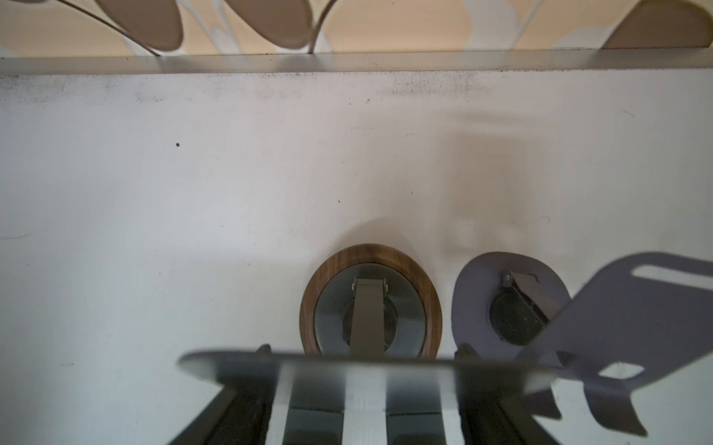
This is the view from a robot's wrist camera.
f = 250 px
Less than 0.5 m from the camera: is that where the surface at (241, 99) is? -> Yes.
Who's closer to the camera, the surface at (268, 30) or the surface at (567, 197)? -> surface at (567, 197)
how far away is the surface at (404, 236) from the camera in this shot
Report lengths in m. -> 0.189
Is the surface at (115, 413) less than 0.08 m from the camera? -> No.
Guess how far the surface at (423, 27) is from the lens. Report lengths in m. -> 0.217
